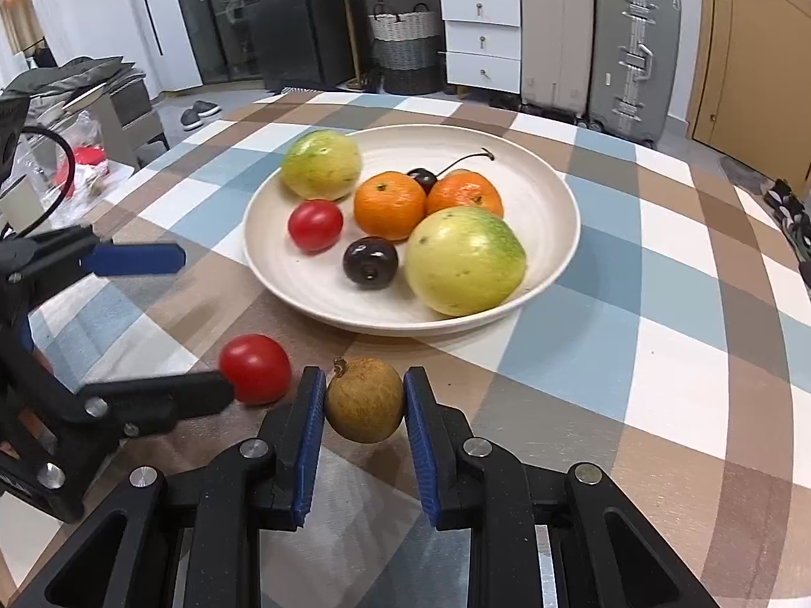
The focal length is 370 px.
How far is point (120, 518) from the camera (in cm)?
5.2
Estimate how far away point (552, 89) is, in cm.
124.6
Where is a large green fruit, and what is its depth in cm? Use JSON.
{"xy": [464, 256], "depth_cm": 14.0}
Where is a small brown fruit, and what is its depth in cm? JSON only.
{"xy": [363, 398], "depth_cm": 10.7}
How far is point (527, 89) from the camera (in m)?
1.314
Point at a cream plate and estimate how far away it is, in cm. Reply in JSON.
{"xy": [537, 199], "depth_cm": 21.5}
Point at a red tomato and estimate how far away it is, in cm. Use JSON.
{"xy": [316, 221], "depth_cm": 20.2}
